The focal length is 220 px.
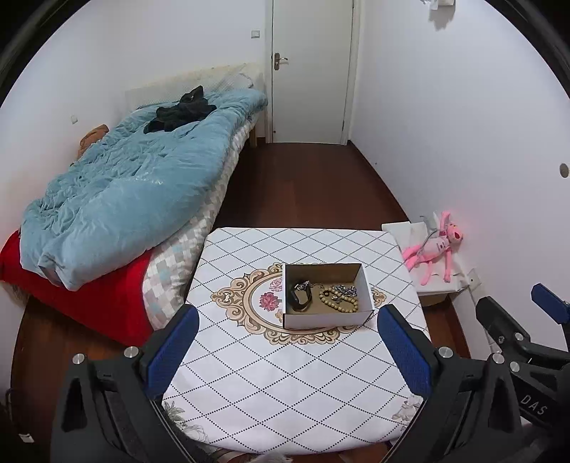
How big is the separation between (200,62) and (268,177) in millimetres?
1474

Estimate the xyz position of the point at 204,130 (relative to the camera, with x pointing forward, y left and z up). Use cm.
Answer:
(93.7, 41.2, 55.5)

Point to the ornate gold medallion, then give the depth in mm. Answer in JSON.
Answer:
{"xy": [242, 303], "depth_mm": 474}

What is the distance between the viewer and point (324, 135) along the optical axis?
7.360ft

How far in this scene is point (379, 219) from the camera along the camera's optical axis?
55.84 inches

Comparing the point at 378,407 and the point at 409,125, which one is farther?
the point at 409,125

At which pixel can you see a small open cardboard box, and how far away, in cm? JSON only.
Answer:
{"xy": [326, 296], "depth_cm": 48.9}

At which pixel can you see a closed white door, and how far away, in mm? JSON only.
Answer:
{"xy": [310, 71], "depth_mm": 1696}

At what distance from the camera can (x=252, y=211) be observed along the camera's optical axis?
142.8cm

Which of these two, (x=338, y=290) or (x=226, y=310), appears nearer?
(x=226, y=310)

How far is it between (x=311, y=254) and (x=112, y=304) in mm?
576

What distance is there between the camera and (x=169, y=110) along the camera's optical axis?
1231 mm

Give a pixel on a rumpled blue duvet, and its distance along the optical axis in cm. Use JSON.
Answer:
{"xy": [125, 192], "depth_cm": 47.8}

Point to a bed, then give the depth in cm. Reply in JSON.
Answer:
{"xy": [200, 228], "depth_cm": 65.1}

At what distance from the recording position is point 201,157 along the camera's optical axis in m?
0.704

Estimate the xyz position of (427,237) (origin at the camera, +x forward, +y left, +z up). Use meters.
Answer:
(0.897, -0.676, 0.022)

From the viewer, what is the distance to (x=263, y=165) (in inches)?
74.72

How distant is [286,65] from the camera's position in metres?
1.645

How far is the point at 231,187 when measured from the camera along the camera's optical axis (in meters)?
1.632

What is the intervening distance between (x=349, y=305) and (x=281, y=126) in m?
2.205

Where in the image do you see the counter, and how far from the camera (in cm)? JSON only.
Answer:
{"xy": [285, 385], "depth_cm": 35.0}

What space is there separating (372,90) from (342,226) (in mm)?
1317

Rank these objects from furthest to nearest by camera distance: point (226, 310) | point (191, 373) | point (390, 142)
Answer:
point (390, 142) > point (226, 310) > point (191, 373)
